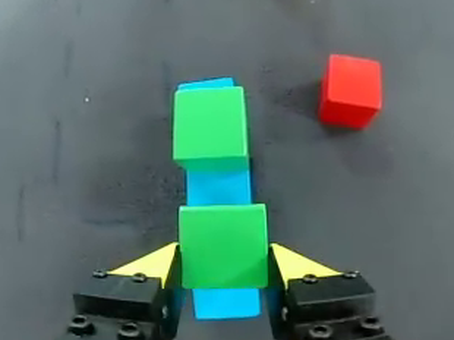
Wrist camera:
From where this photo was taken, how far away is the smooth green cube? Around 10.2 cm.
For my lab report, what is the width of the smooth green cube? I'd say 3.2 cm.
